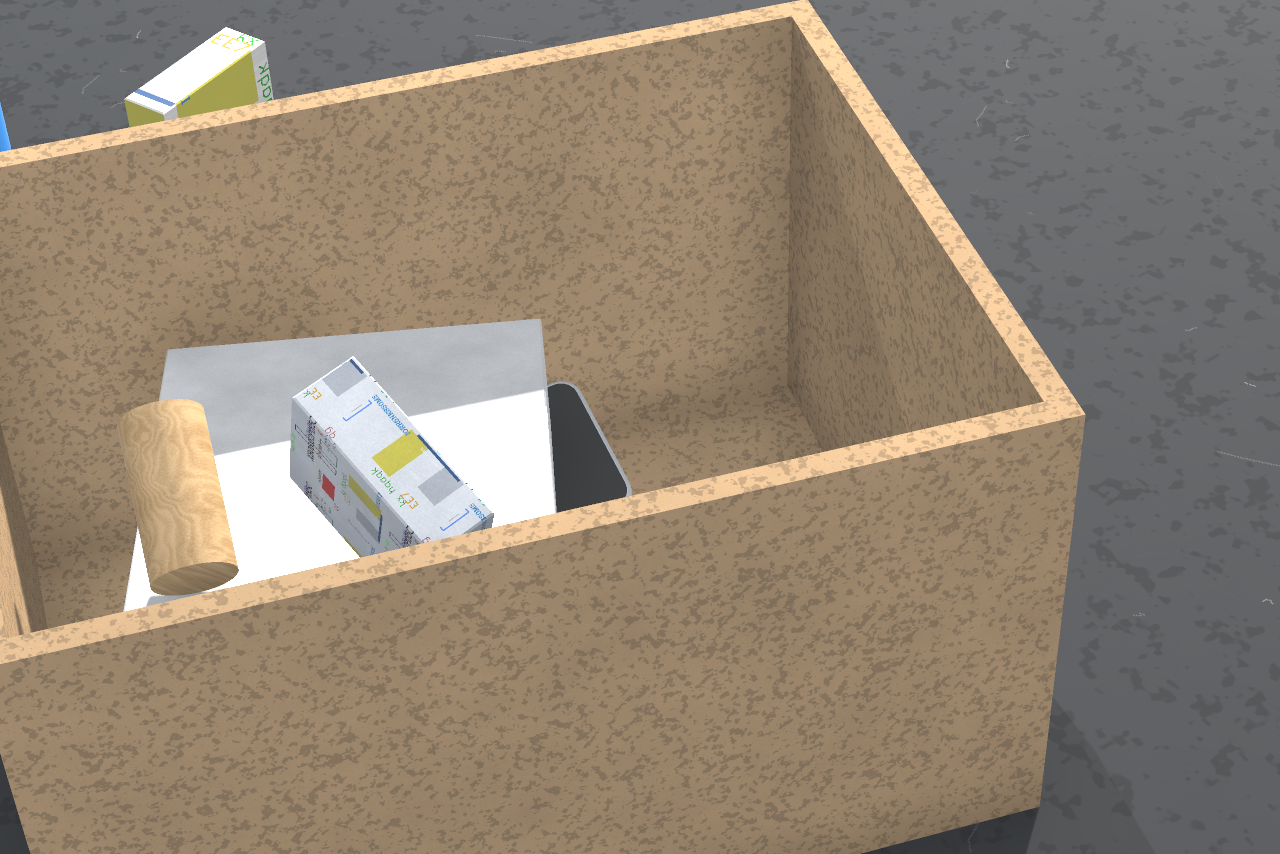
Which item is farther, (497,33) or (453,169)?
(497,33)

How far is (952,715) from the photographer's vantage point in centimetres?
99.7

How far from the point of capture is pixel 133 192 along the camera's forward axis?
107.2 centimetres

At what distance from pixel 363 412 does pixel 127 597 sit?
0.132m

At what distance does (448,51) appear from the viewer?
150.3 cm

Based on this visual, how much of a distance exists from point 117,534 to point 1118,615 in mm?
471

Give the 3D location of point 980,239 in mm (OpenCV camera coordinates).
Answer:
(184, -101, 1349)

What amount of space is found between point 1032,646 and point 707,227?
292 mm

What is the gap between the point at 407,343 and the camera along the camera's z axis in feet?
3.604

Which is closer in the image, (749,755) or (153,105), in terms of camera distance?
(749,755)

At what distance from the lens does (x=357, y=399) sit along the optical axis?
0.904 meters

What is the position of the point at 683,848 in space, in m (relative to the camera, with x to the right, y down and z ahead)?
(0.017, 0.169, 1.001)

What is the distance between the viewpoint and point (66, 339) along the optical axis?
1110 mm

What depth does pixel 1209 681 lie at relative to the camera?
43.45 inches

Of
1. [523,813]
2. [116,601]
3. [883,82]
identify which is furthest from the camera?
[883,82]

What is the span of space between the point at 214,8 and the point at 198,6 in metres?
0.011

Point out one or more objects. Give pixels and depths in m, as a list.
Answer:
- box [375, 467]: 0.893 m

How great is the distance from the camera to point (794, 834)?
1.016m
